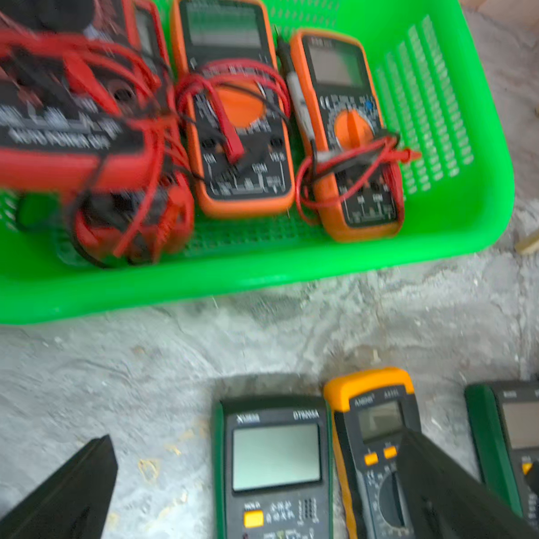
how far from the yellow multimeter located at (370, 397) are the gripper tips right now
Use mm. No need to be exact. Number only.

164

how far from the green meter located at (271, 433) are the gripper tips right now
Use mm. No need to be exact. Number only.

123

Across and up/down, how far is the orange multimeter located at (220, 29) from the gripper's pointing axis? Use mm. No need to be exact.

left 26, then up 138

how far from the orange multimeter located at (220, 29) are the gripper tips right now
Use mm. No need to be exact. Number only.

254

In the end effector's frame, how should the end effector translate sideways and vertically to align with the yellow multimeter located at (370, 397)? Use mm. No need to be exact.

right 87, then down 93

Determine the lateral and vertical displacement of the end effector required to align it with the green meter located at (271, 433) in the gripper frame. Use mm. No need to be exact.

right 10, then down 95

